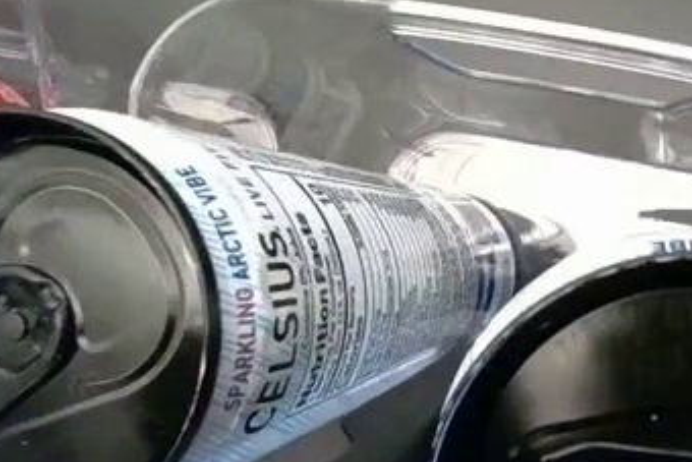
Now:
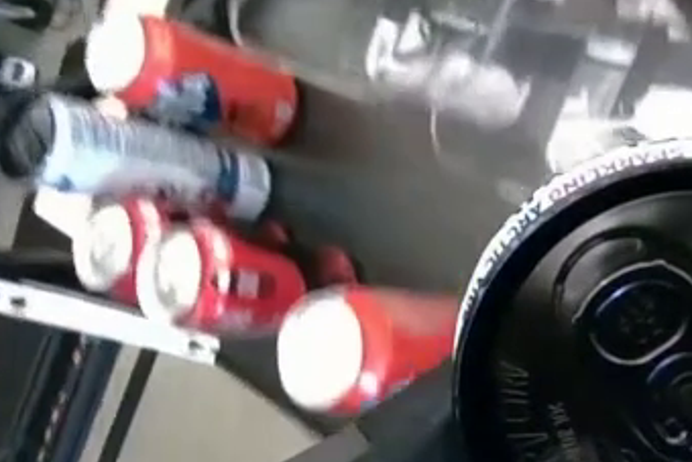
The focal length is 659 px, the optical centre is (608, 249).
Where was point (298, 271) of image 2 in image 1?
out of view
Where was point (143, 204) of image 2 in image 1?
out of view
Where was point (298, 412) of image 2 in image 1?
out of view
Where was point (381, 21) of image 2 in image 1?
out of view
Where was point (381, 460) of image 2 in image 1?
on the gripper
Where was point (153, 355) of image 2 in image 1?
out of view
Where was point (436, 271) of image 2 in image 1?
out of view
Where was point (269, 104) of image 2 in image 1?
out of view
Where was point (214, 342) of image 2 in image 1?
out of view
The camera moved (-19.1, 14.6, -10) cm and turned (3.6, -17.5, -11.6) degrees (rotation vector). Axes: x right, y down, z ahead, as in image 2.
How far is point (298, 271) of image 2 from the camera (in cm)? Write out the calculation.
Match in image 1: out of view, so can't triangulate
Depth by eye ≈ 44.0 cm
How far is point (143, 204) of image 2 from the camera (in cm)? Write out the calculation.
Match in image 1: out of view, so can't triangulate
Depth by eye ≈ 42.5 cm
